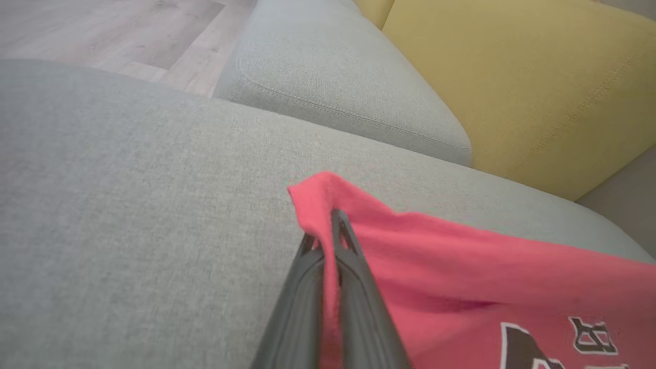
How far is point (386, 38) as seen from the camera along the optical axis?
3.285 feet

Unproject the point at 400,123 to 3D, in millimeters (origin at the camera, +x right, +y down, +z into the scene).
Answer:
(141, -141, 484)

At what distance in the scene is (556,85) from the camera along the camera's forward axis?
18.62 inches

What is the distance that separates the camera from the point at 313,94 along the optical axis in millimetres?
430

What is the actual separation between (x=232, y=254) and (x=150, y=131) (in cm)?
13.0

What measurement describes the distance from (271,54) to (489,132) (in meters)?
0.52

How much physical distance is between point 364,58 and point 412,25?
618 mm

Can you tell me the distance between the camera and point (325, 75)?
0.46 meters

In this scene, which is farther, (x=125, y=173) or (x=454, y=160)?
(x=454, y=160)

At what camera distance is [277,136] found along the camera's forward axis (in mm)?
251

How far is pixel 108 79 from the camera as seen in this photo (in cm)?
23.2

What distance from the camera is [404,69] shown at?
26.87 inches

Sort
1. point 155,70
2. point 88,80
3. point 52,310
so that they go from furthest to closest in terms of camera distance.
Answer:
point 155,70
point 88,80
point 52,310

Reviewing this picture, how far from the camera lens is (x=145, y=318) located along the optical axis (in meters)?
0.11

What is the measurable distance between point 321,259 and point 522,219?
323mm

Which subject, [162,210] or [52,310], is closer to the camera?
[52,310]

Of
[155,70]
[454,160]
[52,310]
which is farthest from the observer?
[155,70]

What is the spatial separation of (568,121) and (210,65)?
1.23 meters

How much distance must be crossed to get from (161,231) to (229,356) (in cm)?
7.7

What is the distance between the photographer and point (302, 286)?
0.07m

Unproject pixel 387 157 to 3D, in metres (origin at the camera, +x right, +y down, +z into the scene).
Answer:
(0.071, -0.046, 0.299)

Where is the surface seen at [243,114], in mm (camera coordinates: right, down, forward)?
(-90, -87, 265)

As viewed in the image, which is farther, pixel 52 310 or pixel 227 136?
pixel 227 136
